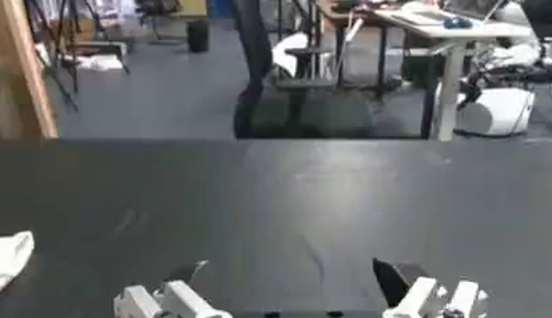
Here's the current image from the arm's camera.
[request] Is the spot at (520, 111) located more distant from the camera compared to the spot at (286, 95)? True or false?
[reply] true
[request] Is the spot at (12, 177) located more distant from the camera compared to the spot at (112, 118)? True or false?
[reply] false
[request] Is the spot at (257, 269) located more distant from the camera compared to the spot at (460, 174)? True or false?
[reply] false
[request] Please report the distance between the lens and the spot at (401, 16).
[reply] approx. 1.86 metres
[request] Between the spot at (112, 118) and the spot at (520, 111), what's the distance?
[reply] approx. 2.70 metres
